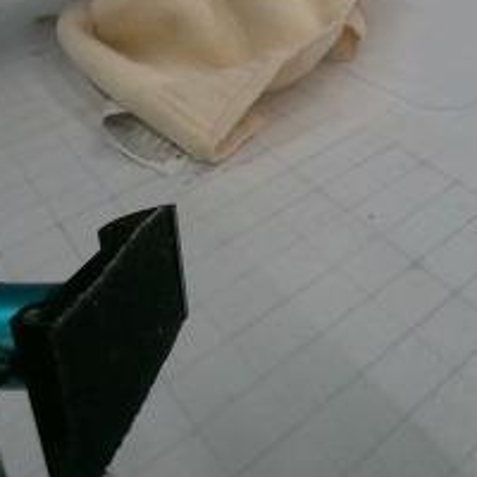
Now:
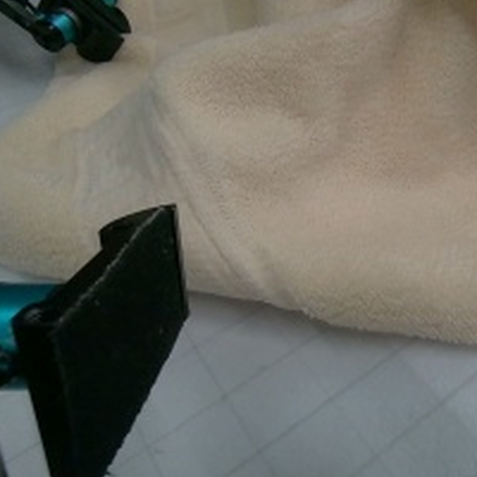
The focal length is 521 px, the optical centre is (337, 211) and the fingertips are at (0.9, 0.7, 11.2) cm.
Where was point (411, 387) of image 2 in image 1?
[375, 406]
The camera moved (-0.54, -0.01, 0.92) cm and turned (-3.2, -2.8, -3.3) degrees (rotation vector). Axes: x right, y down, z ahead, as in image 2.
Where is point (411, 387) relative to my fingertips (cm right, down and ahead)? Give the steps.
In image 1: (375, 406)
Lens distortion: small
With the camera's turn undone = (375, 406) rotated by (3.2, 2.8, 3.3) degrees = (389, 377)
Disparity in x = 389 − 411 = -22 px
Pixels from centre = 389 − 337 = 52 px
Depth = (focal length × move right − pixels from centre × move ahead) ÷ disparity = (521 × (-0.54) − 52 × 0.92) ÷ (-22) = (-281.34 − 47.84) ÷ (-22) = -329.18 ÷ (-22) = 15.0 cm
Right of the camera = (x − centre x) × depth ÷ focal length = (411 − 337) × 15.0 ÷ 521 = 2.1 cm
Down from the camera = (y − centre y) × depth ÷ focal length = (387 − 211) × 15.0 ÷ 521 = 5.1 cm
From the fingertips = (right, down, depth) − fingertips = (2.1, 5.1, 15.0) − (0.9, 0.7, 11.2) = (1.2, 4.4, 3.8) cm
Between the fingers? no
